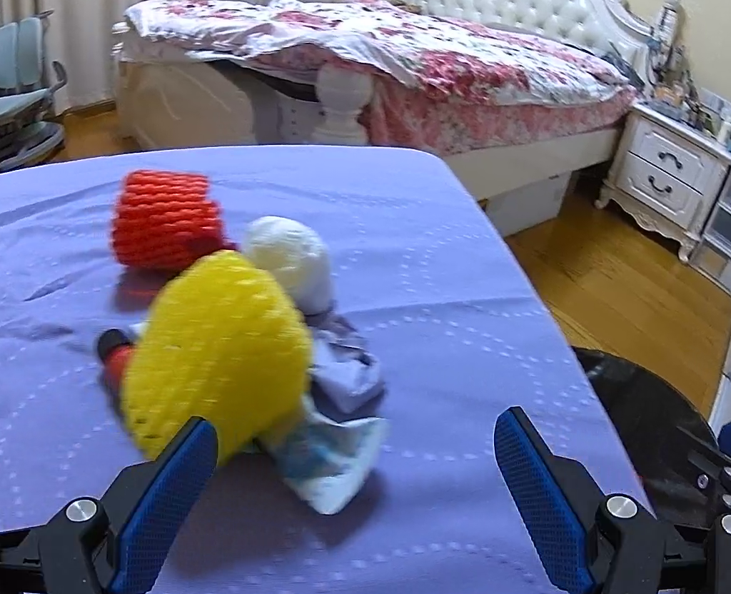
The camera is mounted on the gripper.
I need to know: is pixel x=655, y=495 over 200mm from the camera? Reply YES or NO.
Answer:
YES
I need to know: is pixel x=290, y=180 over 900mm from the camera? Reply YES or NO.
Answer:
NO
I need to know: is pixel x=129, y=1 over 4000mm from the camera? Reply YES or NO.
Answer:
NO
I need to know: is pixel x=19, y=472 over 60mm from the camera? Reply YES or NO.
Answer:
YES
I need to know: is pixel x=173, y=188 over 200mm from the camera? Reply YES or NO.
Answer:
YES
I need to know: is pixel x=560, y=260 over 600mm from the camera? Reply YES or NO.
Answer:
YES
